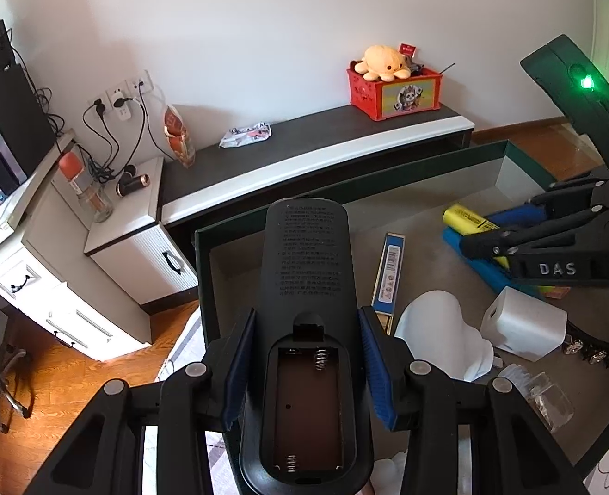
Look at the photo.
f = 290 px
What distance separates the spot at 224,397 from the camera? About 7.1 centimeters.
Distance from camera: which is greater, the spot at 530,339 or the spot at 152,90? The spot at 152,90.
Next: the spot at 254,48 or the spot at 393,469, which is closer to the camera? The spot at 393,469.
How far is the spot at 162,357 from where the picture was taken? About 93.1 centimeters.
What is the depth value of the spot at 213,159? About 95.0 centimeters.
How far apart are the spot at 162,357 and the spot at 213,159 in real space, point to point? About 76.4 centimeters.
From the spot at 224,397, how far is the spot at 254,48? About 107.3 centimeters.
